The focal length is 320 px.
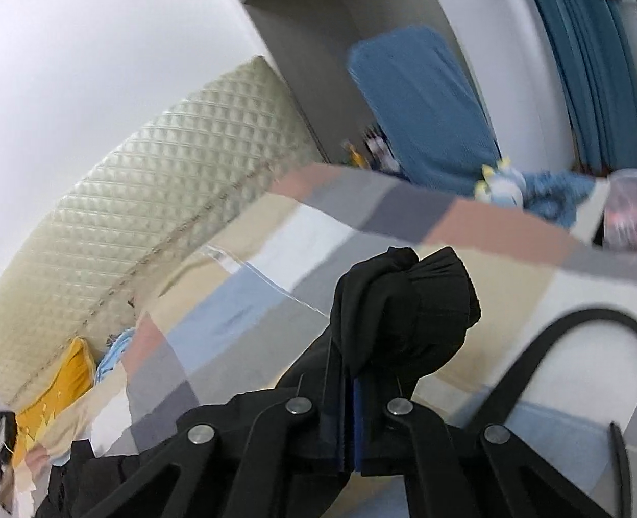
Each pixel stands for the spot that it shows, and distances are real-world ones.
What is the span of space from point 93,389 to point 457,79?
4.403 feet

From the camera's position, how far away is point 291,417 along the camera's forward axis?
2.97 inches

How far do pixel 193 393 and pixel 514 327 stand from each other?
0.516 metres

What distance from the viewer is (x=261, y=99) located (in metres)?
0.915

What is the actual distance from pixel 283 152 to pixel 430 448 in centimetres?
101.6

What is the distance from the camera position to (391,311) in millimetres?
109

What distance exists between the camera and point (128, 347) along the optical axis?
2.348ft

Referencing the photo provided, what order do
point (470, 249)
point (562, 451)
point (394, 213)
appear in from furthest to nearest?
point (394, 213), point (470, 249), point (562, 451)

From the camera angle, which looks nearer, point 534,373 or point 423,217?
point 534,373

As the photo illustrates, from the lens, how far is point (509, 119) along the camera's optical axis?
841mm

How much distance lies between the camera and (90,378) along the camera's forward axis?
0.748 metres

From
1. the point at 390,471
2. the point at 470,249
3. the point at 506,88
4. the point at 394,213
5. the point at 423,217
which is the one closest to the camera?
the point at 390,471

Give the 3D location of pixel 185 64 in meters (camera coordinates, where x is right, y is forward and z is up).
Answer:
(-0.479, 0.866, 0.669)

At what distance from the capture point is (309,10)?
2.890 feet

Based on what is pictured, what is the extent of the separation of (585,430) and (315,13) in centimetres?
130.1

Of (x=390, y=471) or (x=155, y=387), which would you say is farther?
(x=155, y=387)

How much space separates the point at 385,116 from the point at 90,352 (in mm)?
1146

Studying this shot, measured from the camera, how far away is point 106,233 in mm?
841

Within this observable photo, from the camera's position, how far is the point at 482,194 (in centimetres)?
59.9

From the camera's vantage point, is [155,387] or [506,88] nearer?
[155,387]

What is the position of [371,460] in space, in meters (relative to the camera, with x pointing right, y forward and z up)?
(0.012, 0.066, -0.051)

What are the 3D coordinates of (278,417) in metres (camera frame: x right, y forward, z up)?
(-0.011, 0.075, -0.042)

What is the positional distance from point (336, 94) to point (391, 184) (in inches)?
22.94
